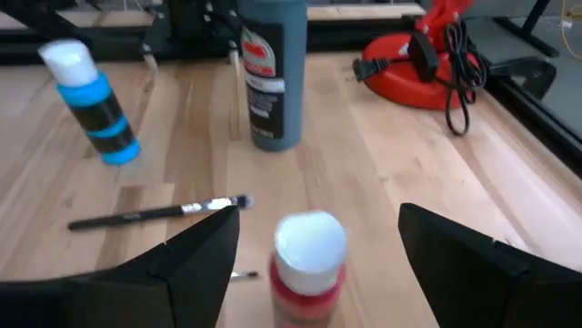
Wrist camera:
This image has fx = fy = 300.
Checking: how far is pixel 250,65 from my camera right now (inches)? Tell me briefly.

Approximately 8.7 inches.

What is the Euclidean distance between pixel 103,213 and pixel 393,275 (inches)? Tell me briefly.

roughly 8.8 inches

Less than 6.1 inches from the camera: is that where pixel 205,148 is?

no

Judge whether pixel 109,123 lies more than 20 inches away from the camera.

no

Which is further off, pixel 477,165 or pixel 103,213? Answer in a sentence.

Pixel 477,165 is the more distant one.

